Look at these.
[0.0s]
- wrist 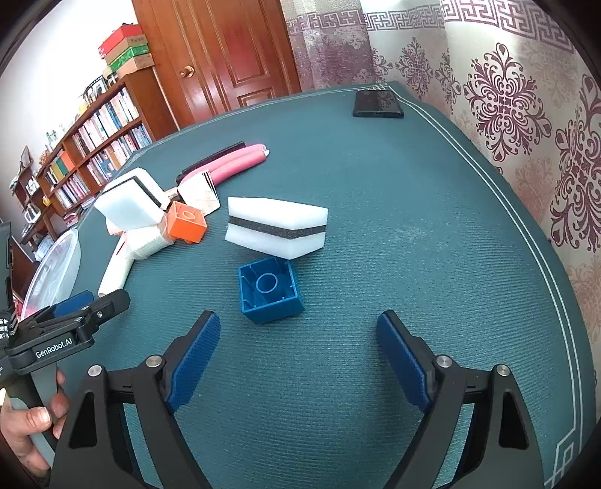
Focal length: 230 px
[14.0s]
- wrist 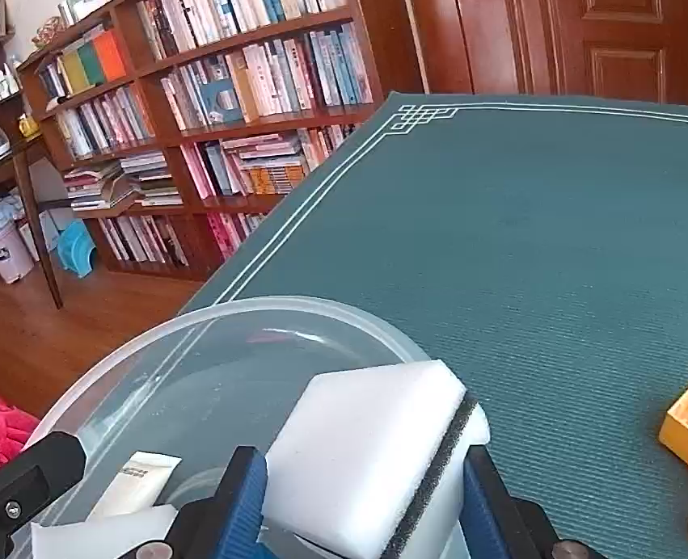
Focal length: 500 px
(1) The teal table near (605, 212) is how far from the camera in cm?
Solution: 29.9
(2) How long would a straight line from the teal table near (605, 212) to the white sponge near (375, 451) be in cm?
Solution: 27.4
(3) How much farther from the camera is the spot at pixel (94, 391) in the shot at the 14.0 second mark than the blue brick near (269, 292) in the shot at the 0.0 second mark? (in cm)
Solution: 12.0
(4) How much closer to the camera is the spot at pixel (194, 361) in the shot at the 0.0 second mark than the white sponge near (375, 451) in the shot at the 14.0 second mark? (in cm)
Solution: 2.1
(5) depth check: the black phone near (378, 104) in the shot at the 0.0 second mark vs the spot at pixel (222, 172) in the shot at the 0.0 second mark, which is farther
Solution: black phone near (378, 104) in the shot at the 0.0 second mark
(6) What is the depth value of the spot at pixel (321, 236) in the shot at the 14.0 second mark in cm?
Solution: 36.8
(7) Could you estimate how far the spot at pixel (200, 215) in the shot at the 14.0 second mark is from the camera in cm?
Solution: 168.1
